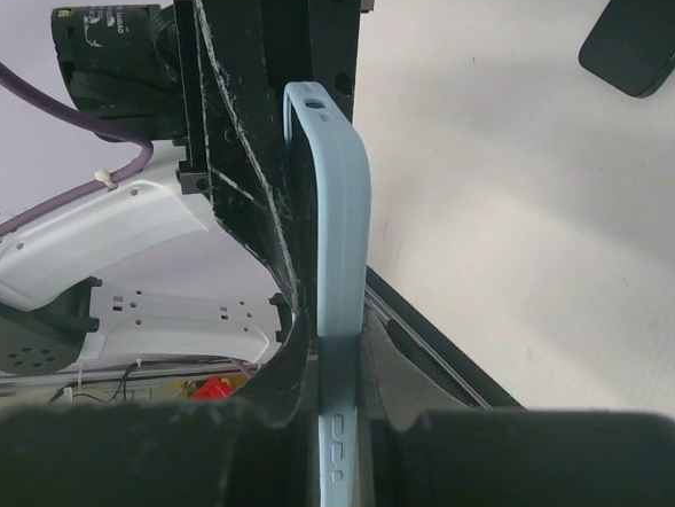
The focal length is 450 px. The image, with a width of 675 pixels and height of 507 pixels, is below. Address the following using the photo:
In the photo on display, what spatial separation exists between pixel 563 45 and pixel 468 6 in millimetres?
144

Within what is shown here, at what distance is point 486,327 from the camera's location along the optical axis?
1.355 ft

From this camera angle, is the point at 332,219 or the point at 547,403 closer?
the point at 332,219

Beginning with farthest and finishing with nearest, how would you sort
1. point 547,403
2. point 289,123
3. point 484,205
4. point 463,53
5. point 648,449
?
point 463,53 > point 484,205 > point 547,403 > point 289,123 > point 648,449

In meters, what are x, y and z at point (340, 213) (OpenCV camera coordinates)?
(0.001, -0.009, 0.101)

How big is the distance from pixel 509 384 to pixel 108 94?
0.367 metres

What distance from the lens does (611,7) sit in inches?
12.15

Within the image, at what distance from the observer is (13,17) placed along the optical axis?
0.586 meters

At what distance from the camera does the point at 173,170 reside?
30.3 centimetres

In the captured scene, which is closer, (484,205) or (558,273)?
(558,273)

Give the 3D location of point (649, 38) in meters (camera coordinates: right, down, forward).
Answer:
(0.201, -0.139, 0.285)

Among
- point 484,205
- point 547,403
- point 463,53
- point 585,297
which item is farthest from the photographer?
point 463,53

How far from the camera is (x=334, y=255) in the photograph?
0.350ft

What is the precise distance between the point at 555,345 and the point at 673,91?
191 mm

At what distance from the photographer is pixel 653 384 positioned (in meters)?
0.277

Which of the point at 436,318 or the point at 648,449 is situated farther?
the point at 436,318

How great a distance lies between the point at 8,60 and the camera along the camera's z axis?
595 millimetres

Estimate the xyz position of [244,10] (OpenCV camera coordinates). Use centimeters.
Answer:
(-3.2, -8.5, 15.8)

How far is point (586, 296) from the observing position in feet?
1.056

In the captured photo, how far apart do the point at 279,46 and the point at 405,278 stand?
1.308 feet

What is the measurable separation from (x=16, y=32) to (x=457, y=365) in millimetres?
684

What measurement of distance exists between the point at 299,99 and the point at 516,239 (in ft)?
1.025

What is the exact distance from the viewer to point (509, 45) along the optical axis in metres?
0.400
